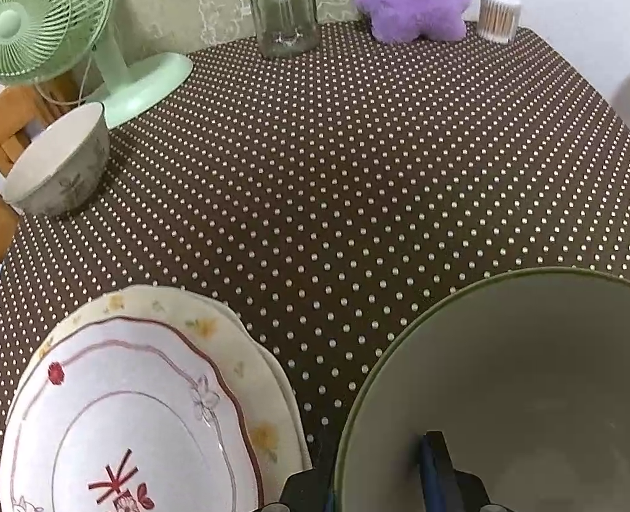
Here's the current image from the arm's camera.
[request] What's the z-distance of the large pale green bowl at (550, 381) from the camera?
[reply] 10.7cm
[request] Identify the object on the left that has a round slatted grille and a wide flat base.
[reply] It is an electric fan.
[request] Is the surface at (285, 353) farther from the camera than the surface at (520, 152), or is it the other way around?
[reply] the surface at (520, 152)
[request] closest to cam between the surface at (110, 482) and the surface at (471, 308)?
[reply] the surface at (471, 308)
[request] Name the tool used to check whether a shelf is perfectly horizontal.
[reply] A spirit level.
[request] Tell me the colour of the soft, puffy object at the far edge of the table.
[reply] The soft, puffy object is purple.
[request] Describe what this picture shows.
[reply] A table with a dark brown polka-dot cloth holds a large pale green bowl, stacked floral plates, a small patterned bowl, a mint-green fan, a glass jar and a few other small items.
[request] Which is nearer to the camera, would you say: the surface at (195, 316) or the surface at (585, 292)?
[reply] the surface at (585, 292)
